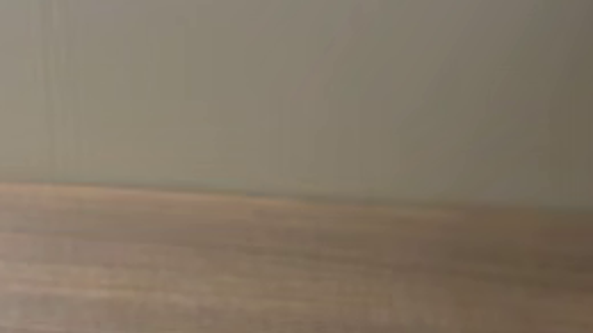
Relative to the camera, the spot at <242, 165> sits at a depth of 63 cm.
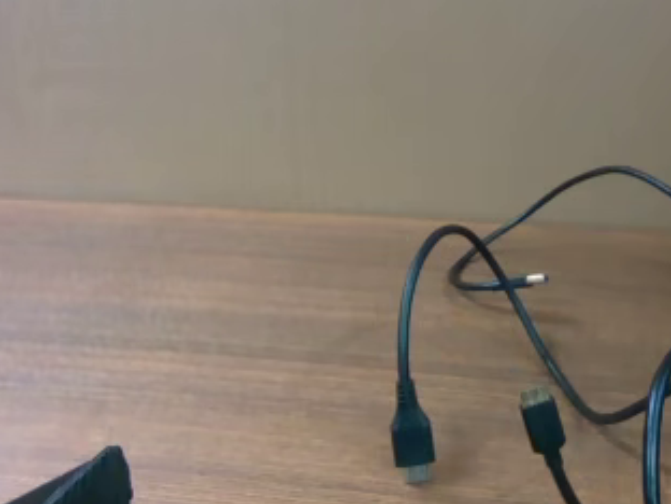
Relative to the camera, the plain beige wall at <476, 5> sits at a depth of 54 cm.
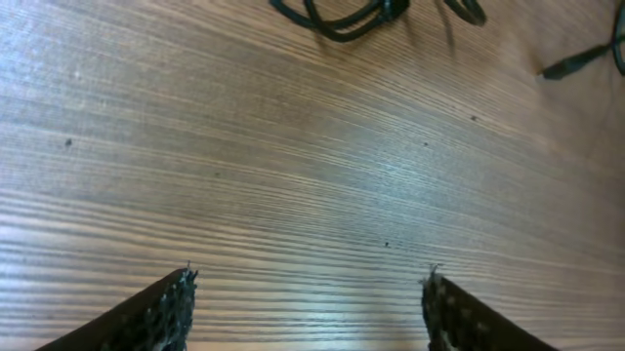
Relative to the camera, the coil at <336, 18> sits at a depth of 22 cm.
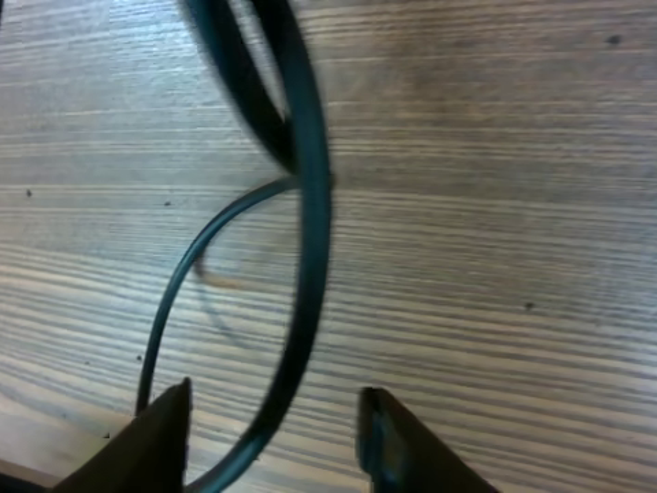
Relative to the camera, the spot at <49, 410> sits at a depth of 30 cm.
